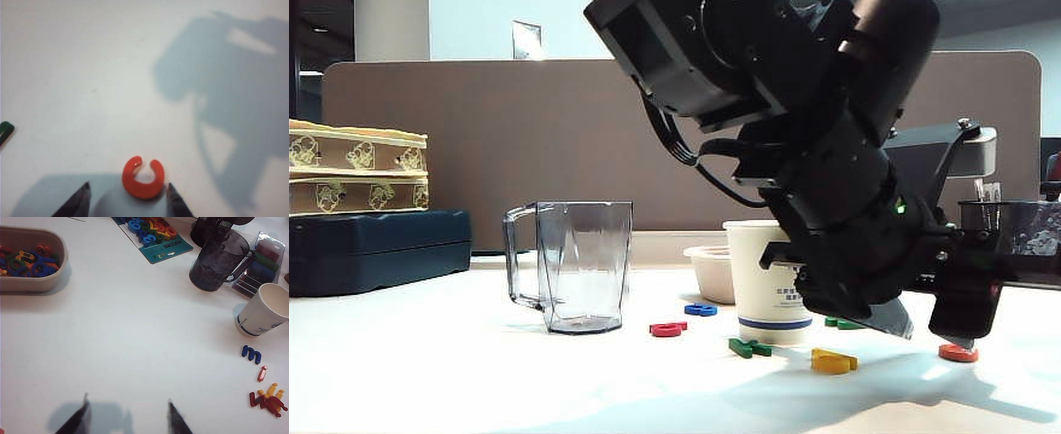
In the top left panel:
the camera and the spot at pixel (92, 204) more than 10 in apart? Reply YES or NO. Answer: NO
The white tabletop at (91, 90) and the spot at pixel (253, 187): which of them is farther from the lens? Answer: white tabletop at (91, 90)
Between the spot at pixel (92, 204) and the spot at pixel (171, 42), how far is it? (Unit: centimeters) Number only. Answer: 12.8
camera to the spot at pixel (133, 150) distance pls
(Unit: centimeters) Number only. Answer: 12.6
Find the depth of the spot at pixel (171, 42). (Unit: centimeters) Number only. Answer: 16.6
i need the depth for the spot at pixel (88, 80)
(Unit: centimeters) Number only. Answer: 14.9
